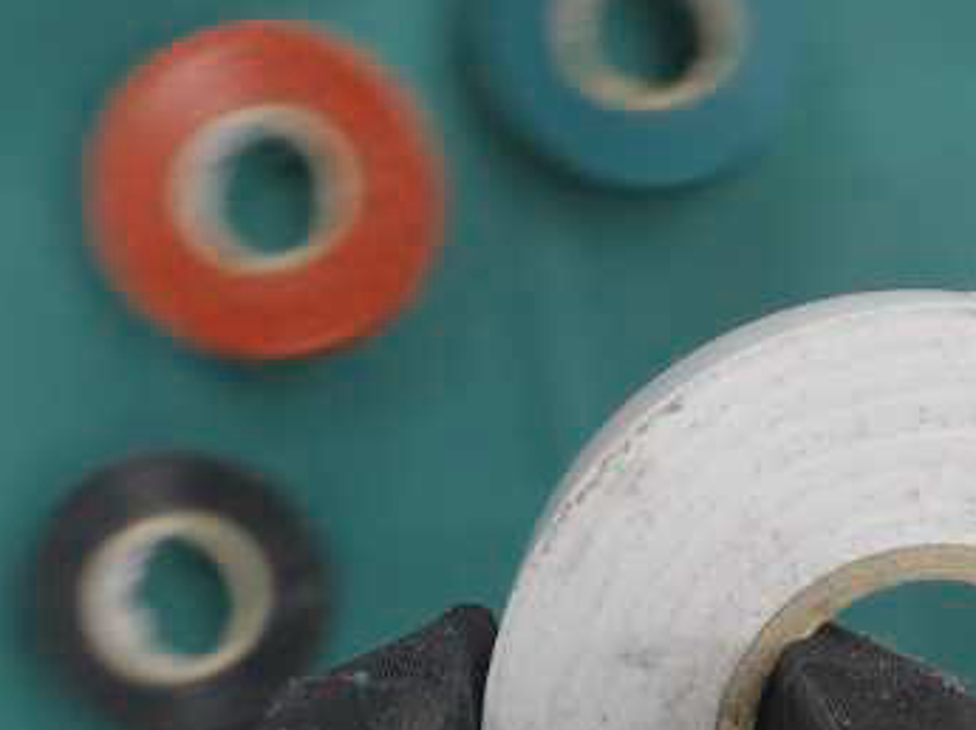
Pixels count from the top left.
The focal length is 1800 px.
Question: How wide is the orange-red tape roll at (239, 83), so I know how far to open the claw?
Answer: 8.2 cm

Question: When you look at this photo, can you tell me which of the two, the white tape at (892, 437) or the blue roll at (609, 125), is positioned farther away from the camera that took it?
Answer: The blue roll

